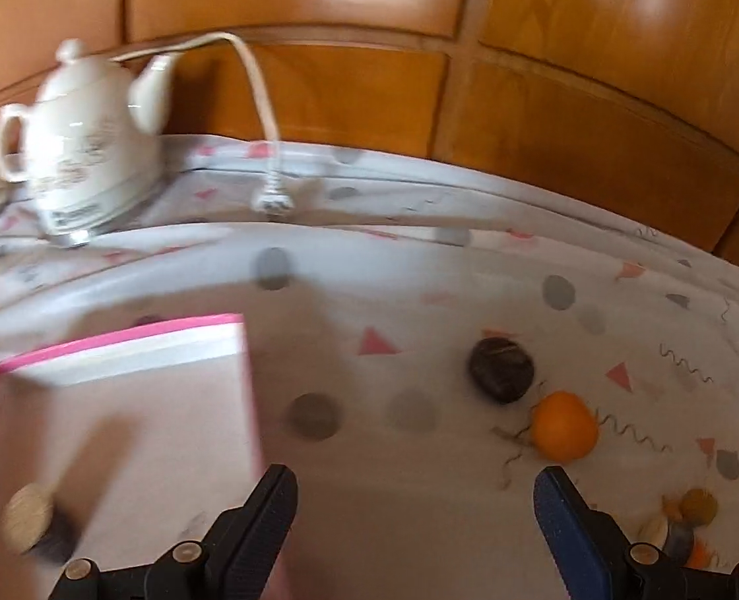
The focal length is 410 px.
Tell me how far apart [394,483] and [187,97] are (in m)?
0.438

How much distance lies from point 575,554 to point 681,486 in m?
0.205

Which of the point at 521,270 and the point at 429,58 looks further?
the point at 429,58

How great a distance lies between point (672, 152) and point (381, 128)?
31.0 centimetres

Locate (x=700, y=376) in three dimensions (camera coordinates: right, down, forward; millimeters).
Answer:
(284, 55, 261)

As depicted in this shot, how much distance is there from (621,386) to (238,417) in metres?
0.254

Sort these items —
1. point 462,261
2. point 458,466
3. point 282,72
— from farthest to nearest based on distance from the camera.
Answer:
point 282,72, point 462,261, point 458,466

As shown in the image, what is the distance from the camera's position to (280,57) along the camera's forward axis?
350 mm

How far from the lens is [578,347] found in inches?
10.52

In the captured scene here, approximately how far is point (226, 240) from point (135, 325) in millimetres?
86

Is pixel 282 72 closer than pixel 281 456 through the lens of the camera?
No

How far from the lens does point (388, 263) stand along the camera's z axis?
28.7 centimetres

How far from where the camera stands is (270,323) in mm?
251

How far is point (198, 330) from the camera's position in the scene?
213mm

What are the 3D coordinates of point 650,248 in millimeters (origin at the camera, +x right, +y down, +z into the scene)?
(304, -68, 368)

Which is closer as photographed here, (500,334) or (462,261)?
(500,334)

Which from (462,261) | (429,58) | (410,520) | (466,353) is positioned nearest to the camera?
(410,520)

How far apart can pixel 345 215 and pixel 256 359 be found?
0.167 metres

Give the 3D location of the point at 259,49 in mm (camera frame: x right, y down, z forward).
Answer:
(-116, -257, 345)

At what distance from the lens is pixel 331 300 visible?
271mm

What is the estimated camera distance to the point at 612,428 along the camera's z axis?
0.717 ft

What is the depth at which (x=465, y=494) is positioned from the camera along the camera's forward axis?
0.593 ft

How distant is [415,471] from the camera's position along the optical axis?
0.189 m
